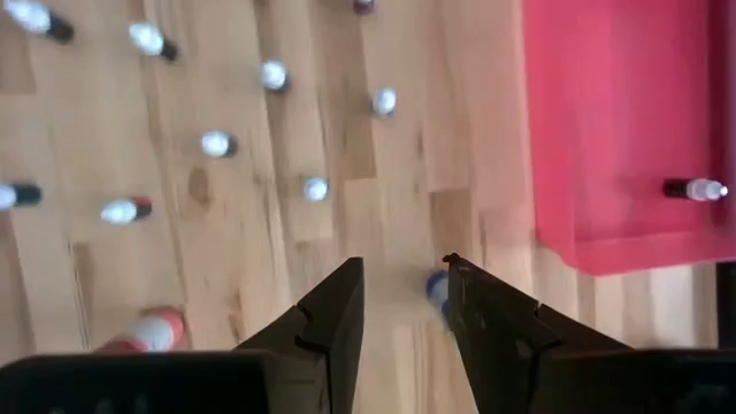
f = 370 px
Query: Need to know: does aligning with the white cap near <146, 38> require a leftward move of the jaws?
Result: yes
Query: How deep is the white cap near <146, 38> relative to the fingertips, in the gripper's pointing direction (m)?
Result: about 0.200 m
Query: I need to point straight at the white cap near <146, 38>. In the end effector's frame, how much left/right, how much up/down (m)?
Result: left: 0.178 m; up: 0.077 m
